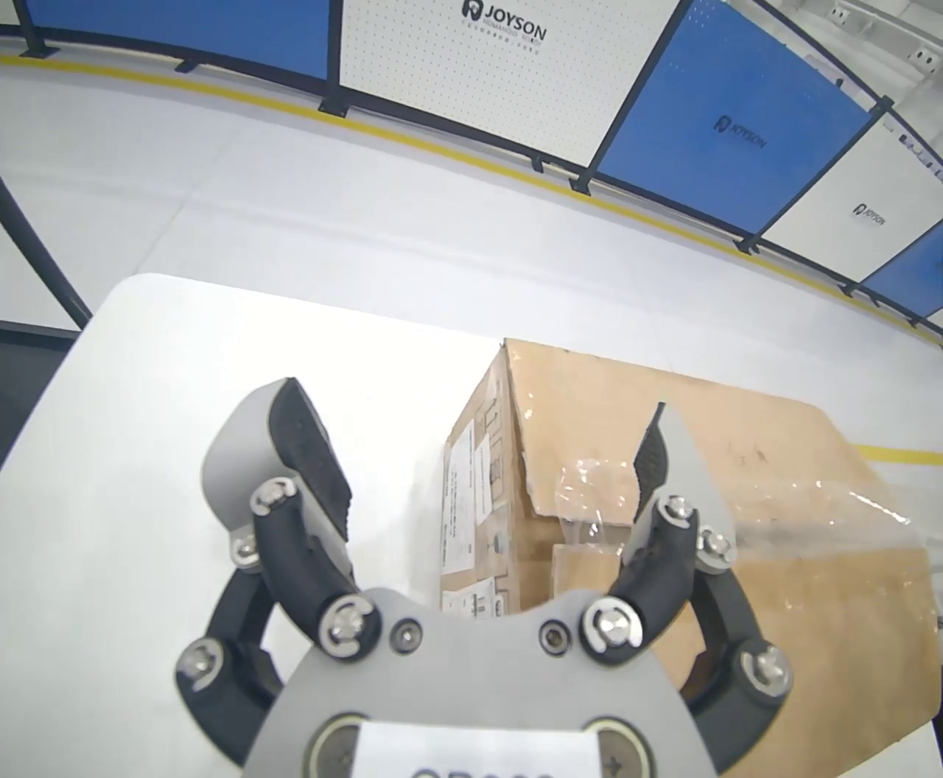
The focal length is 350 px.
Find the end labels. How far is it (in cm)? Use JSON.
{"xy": [469, 488], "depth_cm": 24.0}
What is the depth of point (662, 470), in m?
0.097
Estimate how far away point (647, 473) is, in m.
0.106
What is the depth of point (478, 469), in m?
0.227
